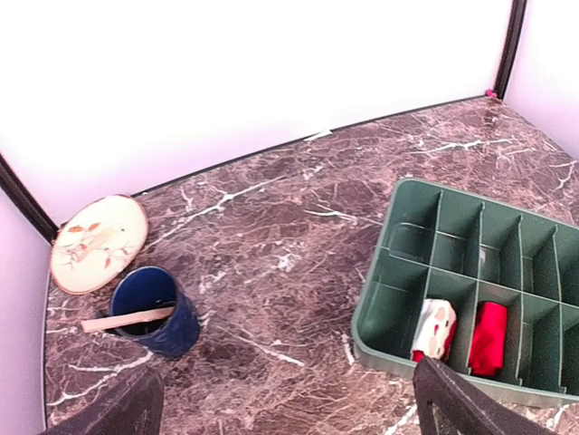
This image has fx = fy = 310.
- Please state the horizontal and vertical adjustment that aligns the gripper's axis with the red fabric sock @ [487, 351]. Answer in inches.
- Right 8.7 inches; down 6.1 inches
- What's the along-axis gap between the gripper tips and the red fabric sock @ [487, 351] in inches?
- About 4.9 inches
